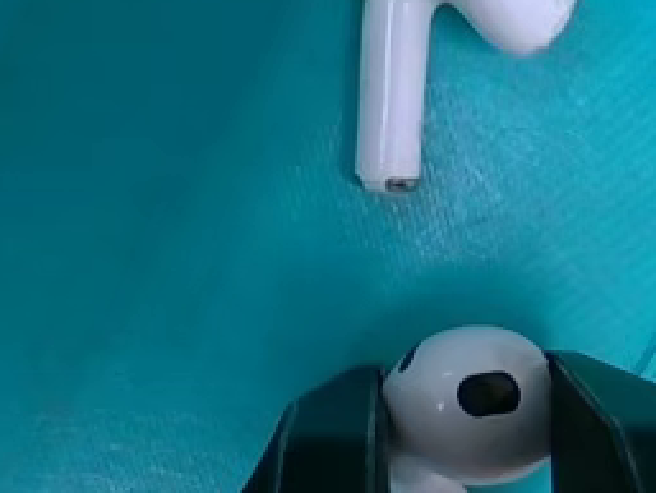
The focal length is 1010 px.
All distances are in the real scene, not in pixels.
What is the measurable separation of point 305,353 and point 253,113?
26 millimetres

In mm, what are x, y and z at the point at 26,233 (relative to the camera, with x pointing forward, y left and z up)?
(104, 30, 1)

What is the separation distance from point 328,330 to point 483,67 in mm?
33

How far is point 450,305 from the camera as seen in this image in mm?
110

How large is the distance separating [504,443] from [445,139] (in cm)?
3.3

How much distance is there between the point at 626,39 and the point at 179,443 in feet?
0.213

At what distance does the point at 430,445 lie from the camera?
93 millimetres

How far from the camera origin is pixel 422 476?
0.325 feet

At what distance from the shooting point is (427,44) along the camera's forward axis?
3.94 inches

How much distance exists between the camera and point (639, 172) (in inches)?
4.33

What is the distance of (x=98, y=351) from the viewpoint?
0.107 metres

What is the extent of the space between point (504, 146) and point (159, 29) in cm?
3.7

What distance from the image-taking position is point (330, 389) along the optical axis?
0.089 m

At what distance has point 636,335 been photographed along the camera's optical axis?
0.114m

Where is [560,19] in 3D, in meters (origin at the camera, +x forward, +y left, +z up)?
(0.093, -0.022, 0.021)

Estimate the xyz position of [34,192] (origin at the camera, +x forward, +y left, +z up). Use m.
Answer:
(0.103, 0.029, 0.005)

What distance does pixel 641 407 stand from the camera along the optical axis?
8.0 cm
